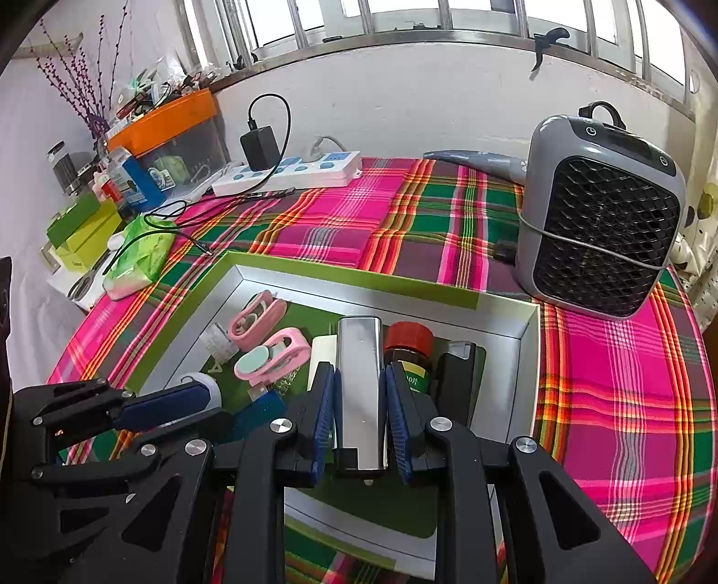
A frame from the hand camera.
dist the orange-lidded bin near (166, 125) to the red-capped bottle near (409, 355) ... 60.9 centimetres.
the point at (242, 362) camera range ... 16.0 centimetres.
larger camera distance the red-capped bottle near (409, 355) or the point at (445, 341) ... The point at (445, 341).
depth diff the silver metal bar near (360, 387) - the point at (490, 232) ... -13.2 centimetres.
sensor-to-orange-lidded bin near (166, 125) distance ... 39.5 centimetres.
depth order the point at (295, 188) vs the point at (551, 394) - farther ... The point at (295, 188).
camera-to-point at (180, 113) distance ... 40.6 centimetres.
